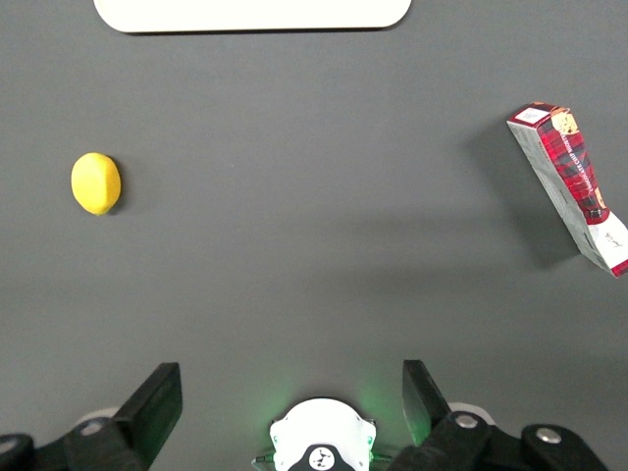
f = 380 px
* **distance from camera to the spot at pixel (301, 400) (mm):** 678
* **the spot at pixel (566, 213) depth (from camera) (mm):** 526
* **depth reading for the spot at pixel (492, 411) (mm):** 672
* **far object the spot at pixel (77, 205) vs the spot at pixel (373, 383):** spot at pixel (373, 383)
